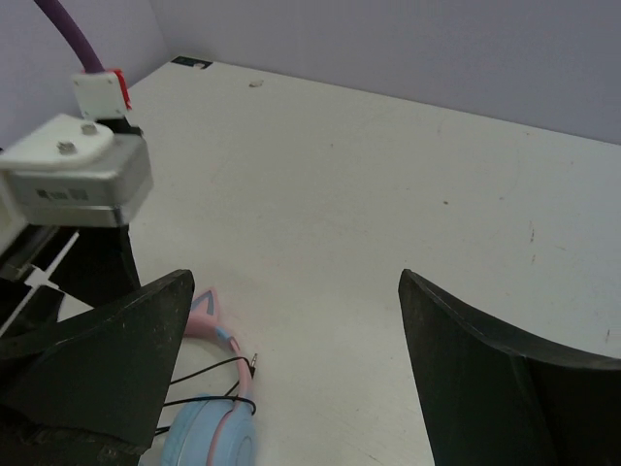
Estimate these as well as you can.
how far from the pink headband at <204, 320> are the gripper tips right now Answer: 0.284 m, roughly.
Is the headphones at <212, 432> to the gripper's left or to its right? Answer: Pretty sure it's left.
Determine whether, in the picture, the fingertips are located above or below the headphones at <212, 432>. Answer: The fingertips appear above the headphones at <212, 432> in the picture.
